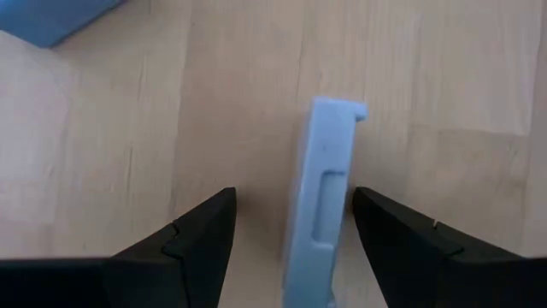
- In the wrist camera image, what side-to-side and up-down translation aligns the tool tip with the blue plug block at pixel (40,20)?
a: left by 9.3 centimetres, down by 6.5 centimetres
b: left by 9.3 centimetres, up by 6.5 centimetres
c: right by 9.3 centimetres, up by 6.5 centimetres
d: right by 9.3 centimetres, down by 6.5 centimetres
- b
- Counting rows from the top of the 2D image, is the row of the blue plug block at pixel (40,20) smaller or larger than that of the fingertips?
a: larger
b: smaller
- b
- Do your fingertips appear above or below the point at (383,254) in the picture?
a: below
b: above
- b
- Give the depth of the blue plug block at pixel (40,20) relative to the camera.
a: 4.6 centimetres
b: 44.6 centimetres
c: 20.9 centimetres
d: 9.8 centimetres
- d
